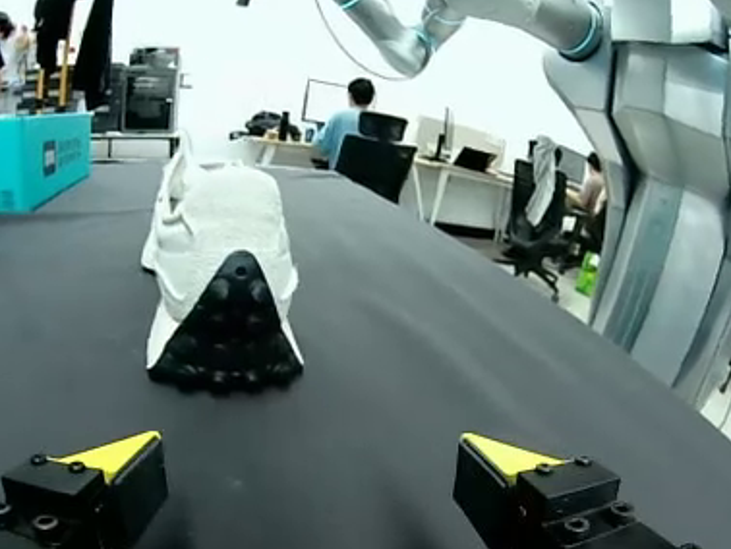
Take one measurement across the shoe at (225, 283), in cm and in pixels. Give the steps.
Actual size ≈ 12.1 cm
Opposite edges: (225, 167), (225, 391)
Apparent size = 391 − 167 = 224 px
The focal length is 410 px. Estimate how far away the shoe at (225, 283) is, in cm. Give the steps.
Depth = focal length × actual size ÷ apparent size = 410 × 12.1 ÷ 224 = 22.1 cm
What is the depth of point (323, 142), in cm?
254.6
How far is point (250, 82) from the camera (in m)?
2.926
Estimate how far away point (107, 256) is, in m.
0.374
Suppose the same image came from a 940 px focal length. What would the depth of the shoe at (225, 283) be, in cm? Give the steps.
Depth = focal length × actual size ÷ apparent size = 940 × 12.1 ÷ 224 = 50.8 cm
